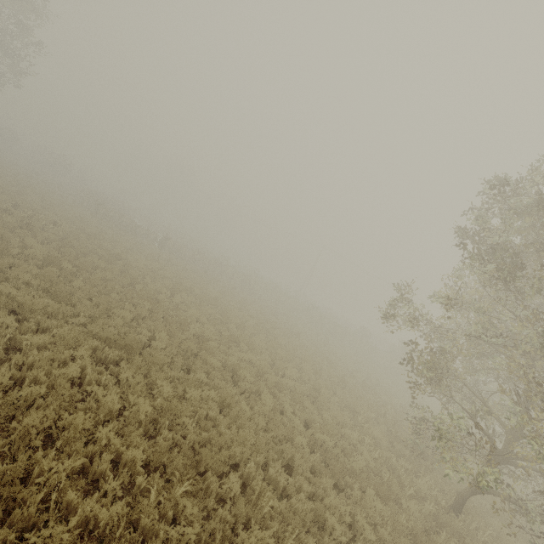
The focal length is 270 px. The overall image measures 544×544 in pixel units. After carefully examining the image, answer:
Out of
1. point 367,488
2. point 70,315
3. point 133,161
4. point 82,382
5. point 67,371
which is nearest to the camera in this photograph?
point 67,371

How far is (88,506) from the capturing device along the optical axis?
4094 mm

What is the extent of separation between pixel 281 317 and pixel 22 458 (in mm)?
21555

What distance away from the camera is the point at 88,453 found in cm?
500

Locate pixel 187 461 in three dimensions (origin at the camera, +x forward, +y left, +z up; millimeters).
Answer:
(5582, 1736, -3881)

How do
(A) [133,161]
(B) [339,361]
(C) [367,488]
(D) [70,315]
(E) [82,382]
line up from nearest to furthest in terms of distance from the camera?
(E) [82,382] → (C) [367,488] → (D) [70,315] → (B) [339,361] → (A) [133,161]

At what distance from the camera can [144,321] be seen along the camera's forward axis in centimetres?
1095

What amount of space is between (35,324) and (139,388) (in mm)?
3875

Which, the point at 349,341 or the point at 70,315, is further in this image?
the point at 349,341

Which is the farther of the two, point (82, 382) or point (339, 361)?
point (339, 361)

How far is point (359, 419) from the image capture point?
12000 millimetres

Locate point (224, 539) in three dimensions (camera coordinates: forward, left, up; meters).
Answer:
(4.35, 0.75, -4.27)

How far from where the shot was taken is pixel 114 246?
19812 millimetres

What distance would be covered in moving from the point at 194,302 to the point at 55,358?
10.5 m

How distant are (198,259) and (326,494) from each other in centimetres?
2787

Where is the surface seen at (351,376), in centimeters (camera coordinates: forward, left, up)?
(1908, -557, -730)

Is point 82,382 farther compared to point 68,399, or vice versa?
point 82,382

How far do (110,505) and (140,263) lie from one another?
15.0 m

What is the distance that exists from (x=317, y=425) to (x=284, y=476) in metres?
2.96

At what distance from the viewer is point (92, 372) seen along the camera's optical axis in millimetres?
6570

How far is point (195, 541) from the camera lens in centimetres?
470

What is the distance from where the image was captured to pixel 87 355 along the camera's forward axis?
7309 millimetres
